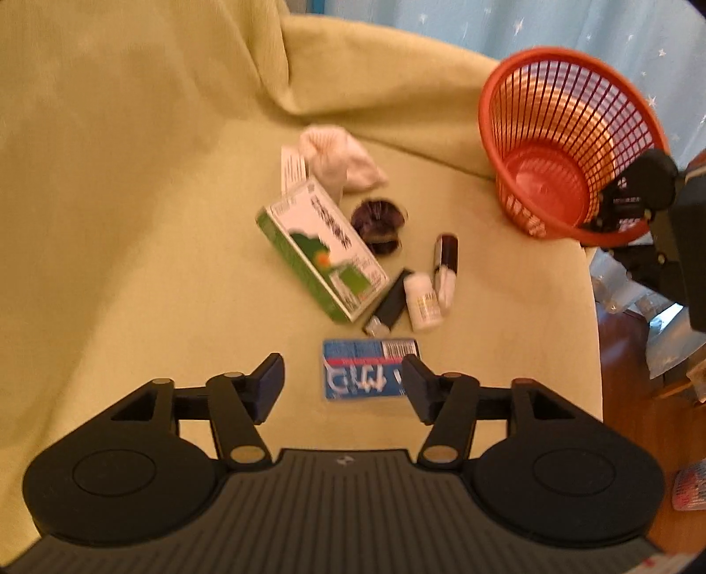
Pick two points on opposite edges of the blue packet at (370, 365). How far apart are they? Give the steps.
True size ≈ 4.6 cm
Edge pixels: (370, 338), (371, 397)
Size in the image = √((371 − 370)² + (397 − 338)²) = 59 px
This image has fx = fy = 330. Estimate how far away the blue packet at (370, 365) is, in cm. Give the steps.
Depth = focal length × true size / size in the image = 330 × 4.6 / 59 = 25.7 cm
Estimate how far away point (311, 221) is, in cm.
27.2
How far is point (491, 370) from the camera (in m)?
0.292
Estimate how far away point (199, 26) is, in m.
0.239
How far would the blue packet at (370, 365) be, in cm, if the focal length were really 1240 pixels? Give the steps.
Depth = focal length × true size / size in the image = 1240 × 4.6 / 59 = 96.7 cm
